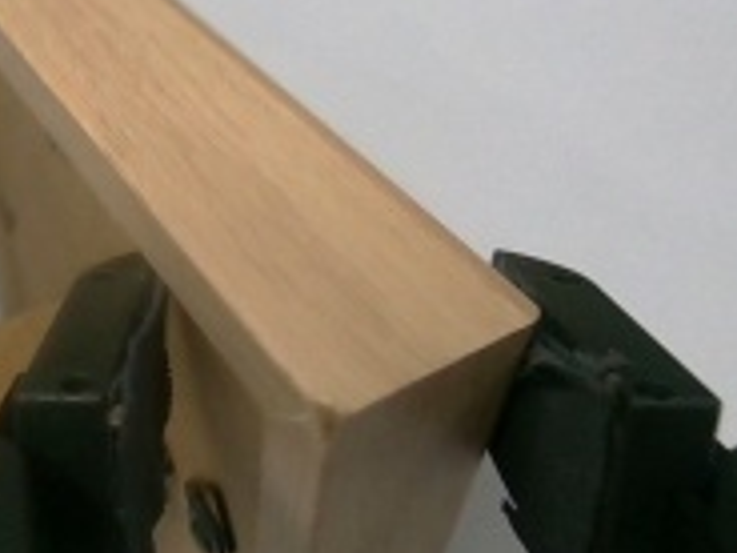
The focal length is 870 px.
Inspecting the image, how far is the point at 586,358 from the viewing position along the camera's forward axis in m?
0.080

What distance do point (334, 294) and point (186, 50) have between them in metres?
0.045

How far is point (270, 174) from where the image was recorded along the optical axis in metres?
0.091

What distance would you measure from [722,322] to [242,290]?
7.37 inches

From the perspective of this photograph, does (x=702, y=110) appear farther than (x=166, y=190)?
Yes

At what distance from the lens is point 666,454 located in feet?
0.244

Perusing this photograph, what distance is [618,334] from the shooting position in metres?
0.085

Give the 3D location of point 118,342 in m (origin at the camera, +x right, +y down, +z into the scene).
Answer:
(-0.022, 0.006, 0.076)

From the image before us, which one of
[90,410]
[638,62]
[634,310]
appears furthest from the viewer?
[638,62]

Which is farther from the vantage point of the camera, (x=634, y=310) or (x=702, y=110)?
(x=702, y=110)

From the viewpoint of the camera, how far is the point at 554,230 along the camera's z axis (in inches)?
10.20

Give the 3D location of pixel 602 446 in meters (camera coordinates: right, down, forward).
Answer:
(0.019, 0.014, 0.075)

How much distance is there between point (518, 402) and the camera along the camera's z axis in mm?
88

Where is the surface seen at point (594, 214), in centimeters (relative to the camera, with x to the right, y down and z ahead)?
(6.4, -1.8, 26.3)

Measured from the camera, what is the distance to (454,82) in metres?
0.308

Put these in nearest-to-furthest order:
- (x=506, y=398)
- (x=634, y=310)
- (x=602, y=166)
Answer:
(x=506, y=398)
(x=634, y=310)
(x=602, y=166)

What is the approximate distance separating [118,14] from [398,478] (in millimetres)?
73

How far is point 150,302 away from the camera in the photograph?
8.6 centimetres

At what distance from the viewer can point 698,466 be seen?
0.075 m

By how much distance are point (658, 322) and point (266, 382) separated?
18.1 cm

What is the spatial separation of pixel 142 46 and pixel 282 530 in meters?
0.062

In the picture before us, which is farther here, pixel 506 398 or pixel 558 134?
pixel 558 134

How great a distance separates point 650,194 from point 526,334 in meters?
0.200
